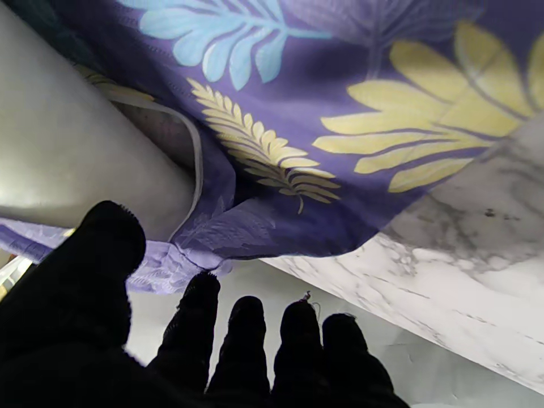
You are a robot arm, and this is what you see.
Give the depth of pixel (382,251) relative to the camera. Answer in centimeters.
About 21.2 cm.
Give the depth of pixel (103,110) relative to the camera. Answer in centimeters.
About 10.6 cm.
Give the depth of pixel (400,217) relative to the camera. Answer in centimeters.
About 16.3 cm.
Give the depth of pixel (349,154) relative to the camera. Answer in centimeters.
About 11.2 cm.
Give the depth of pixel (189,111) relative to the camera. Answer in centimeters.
About 12.3 cm.
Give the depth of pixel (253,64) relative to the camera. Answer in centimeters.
About 9.4 cm.
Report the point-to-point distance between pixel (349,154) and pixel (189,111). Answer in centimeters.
About 6.4 cm.
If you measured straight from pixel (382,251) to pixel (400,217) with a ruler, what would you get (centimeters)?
About 5.6 cm.
